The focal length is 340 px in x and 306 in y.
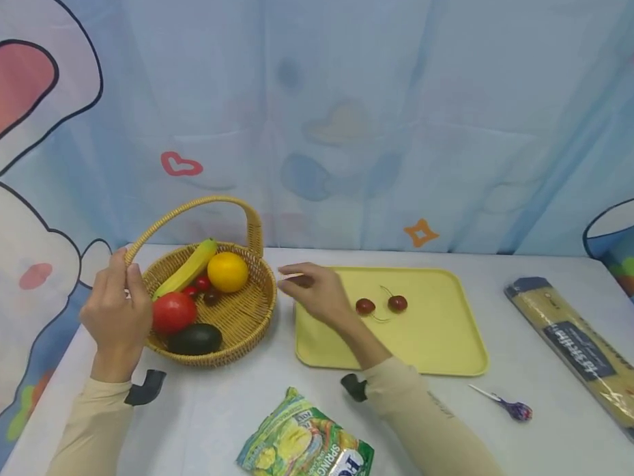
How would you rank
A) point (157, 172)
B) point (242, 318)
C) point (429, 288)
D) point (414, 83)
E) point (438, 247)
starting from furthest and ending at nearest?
point (438, 247)
point (429, 288)
point (242, 318)
point (157, 172)
point (414, 83)

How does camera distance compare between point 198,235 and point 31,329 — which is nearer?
point 31,329

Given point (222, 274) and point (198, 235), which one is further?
point (198, 235)

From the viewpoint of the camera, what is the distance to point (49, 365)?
53.7 centimetres

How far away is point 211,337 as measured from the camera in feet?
1.74

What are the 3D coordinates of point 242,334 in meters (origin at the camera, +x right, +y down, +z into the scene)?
(-0.134, 0.191, 0.587)

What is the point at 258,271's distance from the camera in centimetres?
63.9

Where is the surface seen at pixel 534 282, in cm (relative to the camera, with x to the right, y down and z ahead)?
(38.9, 9.0, 67.7)

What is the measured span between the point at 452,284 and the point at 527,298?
0.12 meters

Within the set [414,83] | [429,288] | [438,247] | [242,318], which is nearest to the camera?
[414,83]

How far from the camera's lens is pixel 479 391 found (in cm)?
54.7

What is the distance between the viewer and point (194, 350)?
50.9cm

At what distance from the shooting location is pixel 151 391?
402 mm

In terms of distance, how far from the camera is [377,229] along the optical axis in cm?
70.3

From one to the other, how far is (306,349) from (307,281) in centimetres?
15.4

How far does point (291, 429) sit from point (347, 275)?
12.53 inches

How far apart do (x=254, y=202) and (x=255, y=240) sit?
0.324 feet

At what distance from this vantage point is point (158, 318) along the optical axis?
1.743ft

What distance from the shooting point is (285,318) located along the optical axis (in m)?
0.62

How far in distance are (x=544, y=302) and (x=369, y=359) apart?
15.51 inches

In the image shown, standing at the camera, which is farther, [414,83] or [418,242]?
[418,242]

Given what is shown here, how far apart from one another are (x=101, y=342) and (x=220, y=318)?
9.96 inches

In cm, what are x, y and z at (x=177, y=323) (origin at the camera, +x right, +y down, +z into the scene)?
(-23.6, 16.1, 54.2)
